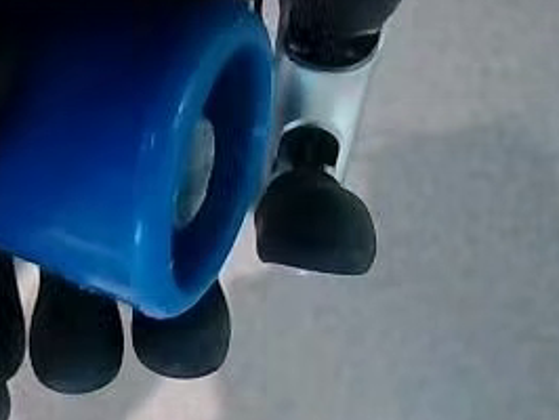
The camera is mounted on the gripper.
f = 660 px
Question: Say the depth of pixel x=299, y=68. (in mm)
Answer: 139

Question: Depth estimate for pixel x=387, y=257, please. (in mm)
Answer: 489

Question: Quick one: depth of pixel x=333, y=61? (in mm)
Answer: 137

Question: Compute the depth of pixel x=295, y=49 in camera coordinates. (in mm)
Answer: 136

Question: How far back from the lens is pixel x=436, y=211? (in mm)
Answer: 505

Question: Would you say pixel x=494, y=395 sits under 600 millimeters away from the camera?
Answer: Yes

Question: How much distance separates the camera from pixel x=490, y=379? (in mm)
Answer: 442

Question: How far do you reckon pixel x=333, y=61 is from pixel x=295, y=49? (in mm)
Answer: 7

